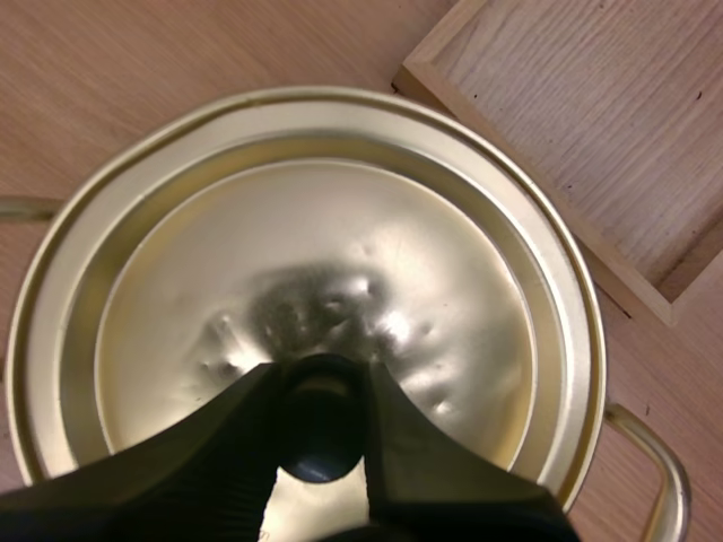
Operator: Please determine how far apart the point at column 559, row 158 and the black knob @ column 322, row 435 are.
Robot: 15.7 cm.
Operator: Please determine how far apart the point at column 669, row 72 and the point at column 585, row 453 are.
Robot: 17.1 cm.
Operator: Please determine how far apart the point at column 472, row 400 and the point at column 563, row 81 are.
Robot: 14.4 cm.
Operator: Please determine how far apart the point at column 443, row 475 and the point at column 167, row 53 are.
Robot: 19.4 cm.
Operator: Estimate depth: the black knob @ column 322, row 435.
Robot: 10.7 cm.
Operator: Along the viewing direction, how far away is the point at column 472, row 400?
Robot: 13.4 cm.
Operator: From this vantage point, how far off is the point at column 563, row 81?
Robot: 18.9 cm.
